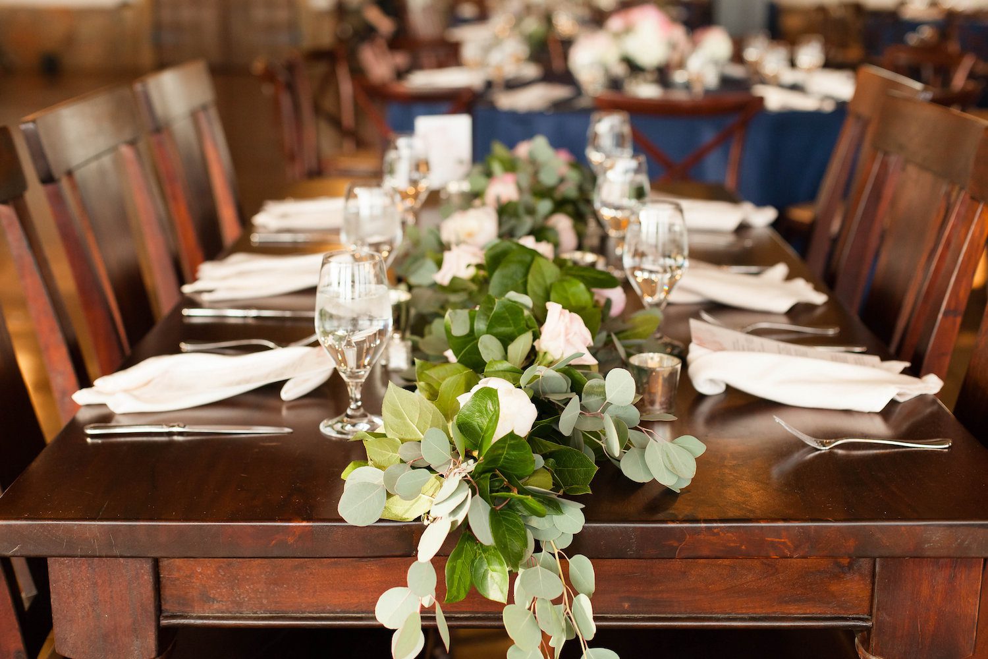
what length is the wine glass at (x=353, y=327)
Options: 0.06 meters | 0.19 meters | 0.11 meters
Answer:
0.19 meters
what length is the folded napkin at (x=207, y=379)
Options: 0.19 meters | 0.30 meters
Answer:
0.30 meters
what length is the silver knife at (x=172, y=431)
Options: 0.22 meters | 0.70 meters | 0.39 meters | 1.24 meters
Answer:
0.22 meters
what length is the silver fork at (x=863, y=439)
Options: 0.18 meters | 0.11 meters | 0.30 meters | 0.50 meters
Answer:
0.18 meters
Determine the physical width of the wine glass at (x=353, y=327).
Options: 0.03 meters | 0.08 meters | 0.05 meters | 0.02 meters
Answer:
0.08 meters
